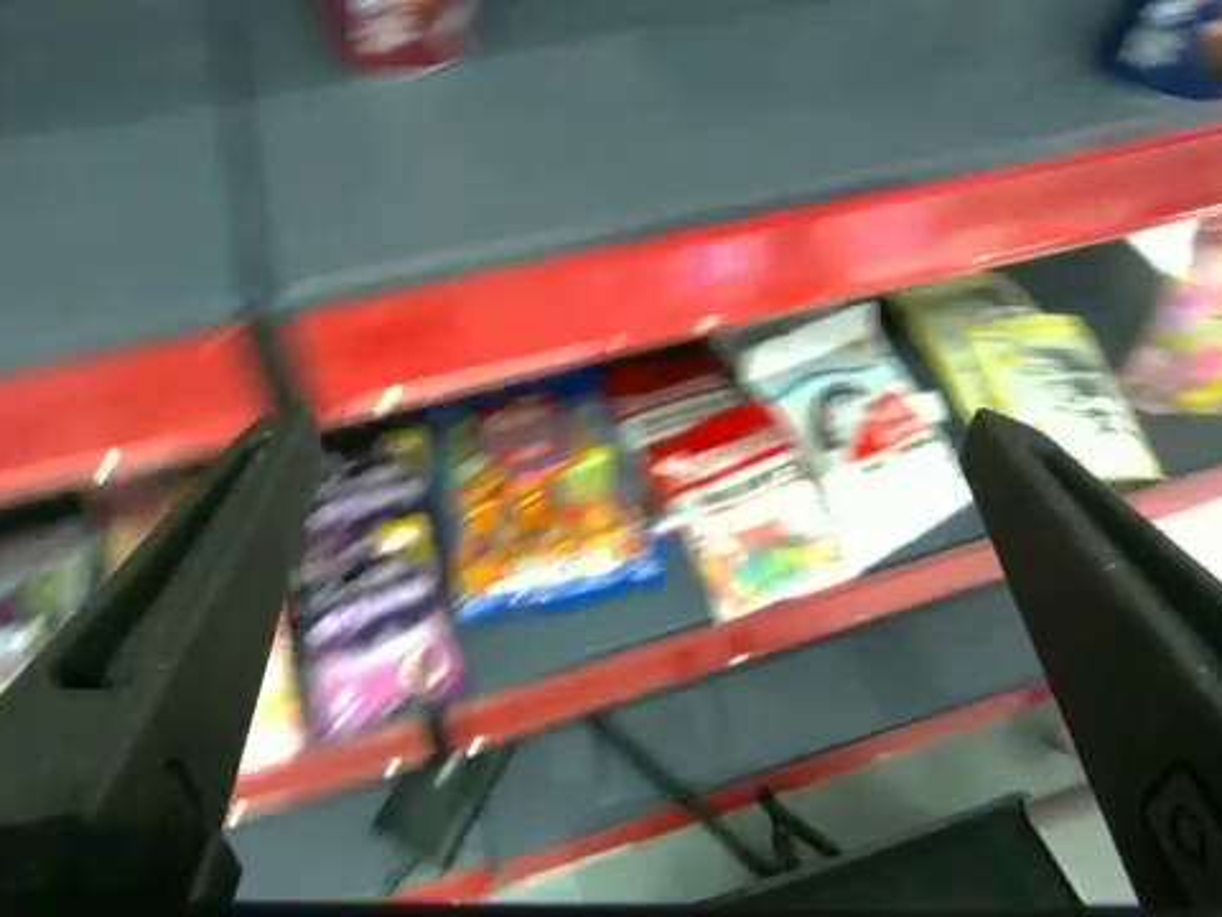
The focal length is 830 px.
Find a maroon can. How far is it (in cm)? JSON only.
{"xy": [390, 42], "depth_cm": 35.8}
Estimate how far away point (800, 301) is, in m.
0.337
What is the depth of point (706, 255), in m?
0.313
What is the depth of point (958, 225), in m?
0.337
